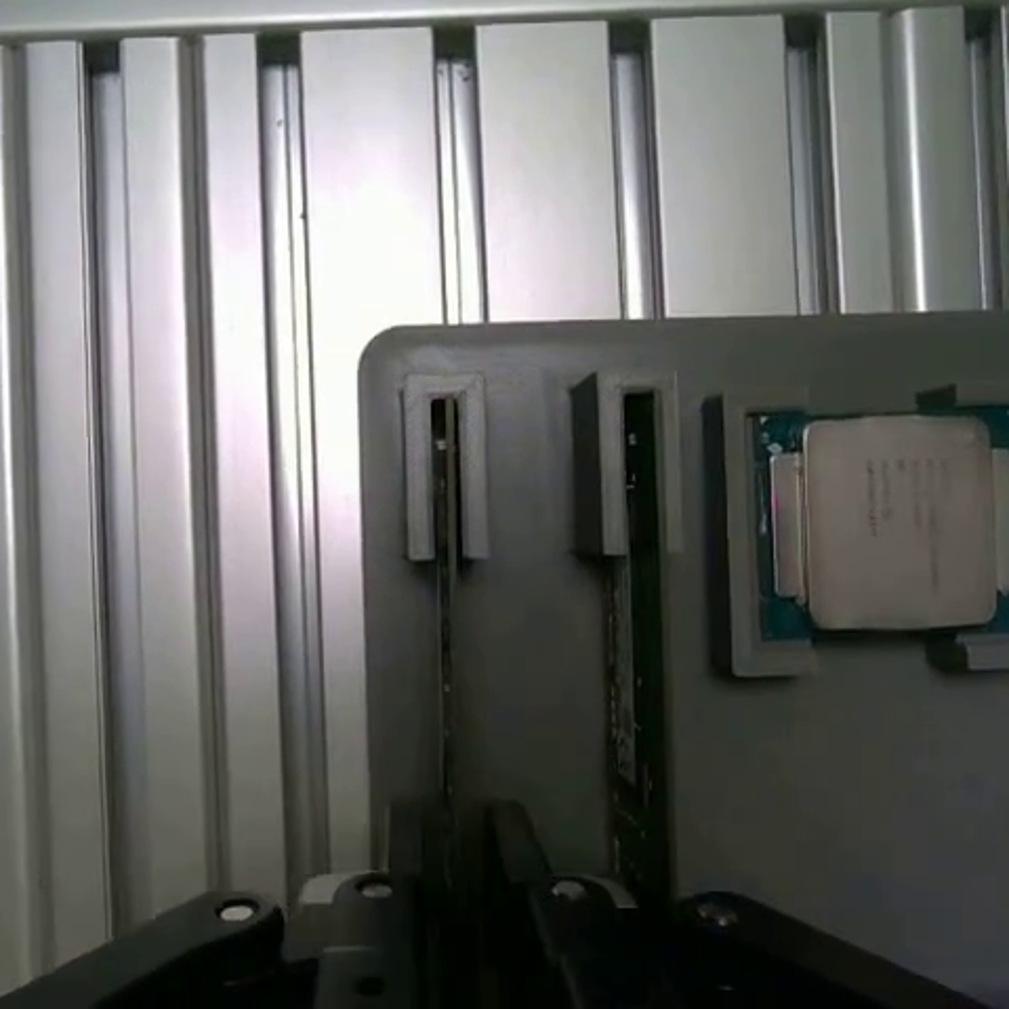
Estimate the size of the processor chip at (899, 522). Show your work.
Physical span ≈ 4.2 cm
Edge pixels: (895, 417), (904, 629)
Span in the image = √((904 − 895)² + (629 − 417)²) = 212 px
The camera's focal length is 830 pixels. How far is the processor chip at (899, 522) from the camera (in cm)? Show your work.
Distance = focal length × physical span / span in the image = 830 × 4.2 / 212 = 16.4 cm
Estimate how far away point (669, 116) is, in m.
0.186
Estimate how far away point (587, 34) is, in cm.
18.6
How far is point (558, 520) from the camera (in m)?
0.176
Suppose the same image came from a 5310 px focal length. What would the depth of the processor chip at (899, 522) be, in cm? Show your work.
Distance = focal length × physical span / span in the image = 5310 × 4.2 / 212 = 105.2 cm
